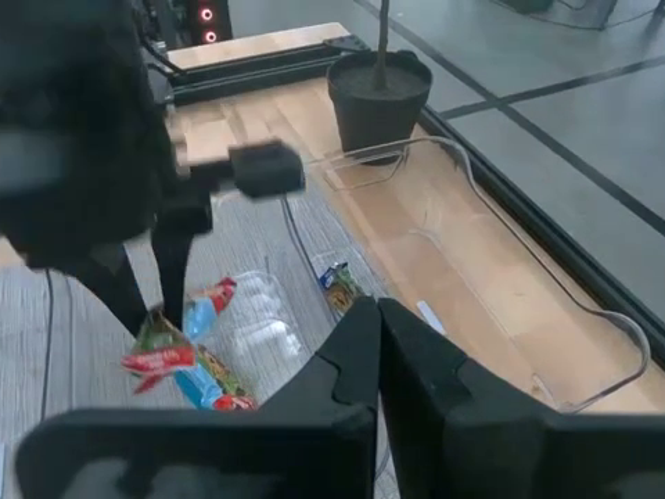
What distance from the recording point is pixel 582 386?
14.34 inches

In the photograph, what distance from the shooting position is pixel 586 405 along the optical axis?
0.35m

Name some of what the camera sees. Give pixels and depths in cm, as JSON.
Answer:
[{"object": "blue bar", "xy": [216, 377], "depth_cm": 34.2}]

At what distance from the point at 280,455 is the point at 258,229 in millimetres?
457

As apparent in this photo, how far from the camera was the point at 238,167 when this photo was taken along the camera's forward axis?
21.6 cm

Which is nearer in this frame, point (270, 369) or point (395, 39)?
point (270, 369)

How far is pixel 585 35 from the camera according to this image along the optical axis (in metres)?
2.81

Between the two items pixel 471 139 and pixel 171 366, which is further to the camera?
pixel 471 139

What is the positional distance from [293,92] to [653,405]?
580 millimetres

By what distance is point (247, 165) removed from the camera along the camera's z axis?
21.6cm

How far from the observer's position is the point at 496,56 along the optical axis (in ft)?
8.61

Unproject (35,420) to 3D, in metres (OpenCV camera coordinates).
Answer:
(-0.229, 0.132, 0.342)

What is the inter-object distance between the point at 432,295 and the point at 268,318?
6.09 inches

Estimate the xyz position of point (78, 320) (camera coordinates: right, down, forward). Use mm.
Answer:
(-230, 65, 404)

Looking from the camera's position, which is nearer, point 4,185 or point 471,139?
point 4,185

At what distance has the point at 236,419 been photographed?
3.6 centimetres

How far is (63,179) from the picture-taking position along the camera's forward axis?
156 millimetres

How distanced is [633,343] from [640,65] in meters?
2.83
